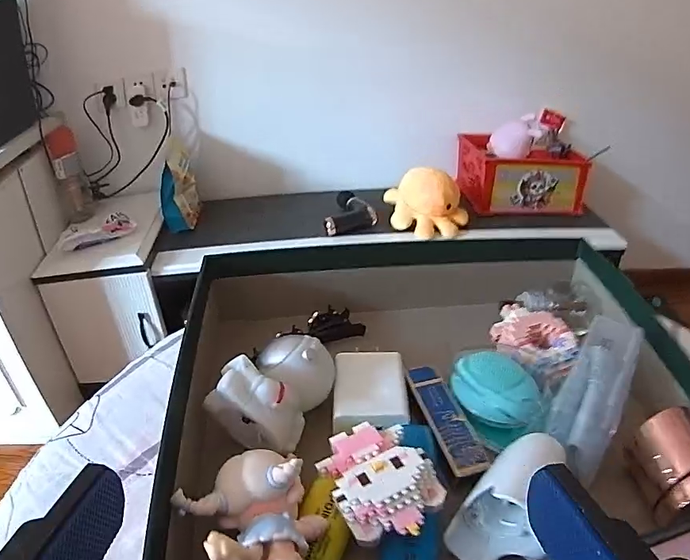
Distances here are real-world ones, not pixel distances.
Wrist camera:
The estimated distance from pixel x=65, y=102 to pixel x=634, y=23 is 66 in.
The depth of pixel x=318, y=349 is 10 in.
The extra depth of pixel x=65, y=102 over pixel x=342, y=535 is 36 in.
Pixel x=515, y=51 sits 48 in from the camera.
